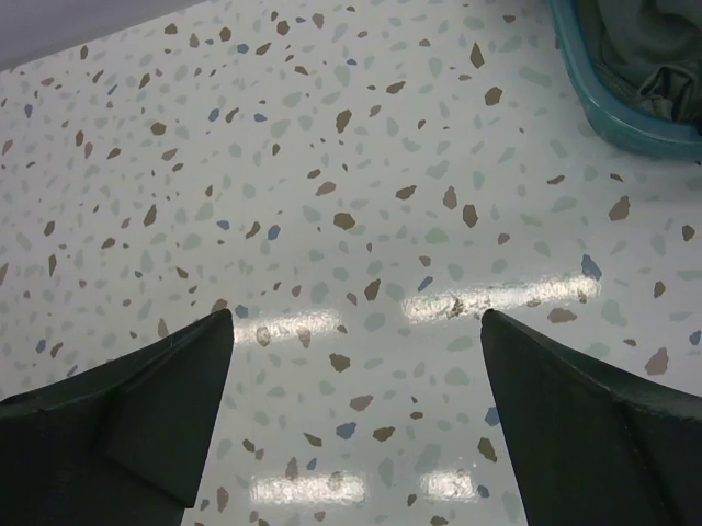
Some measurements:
the cloth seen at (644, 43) side relative to gripper (left/right): right
the cloth forward separation from the fingertips along the gripper's pointing direction: 21.3 centimeters
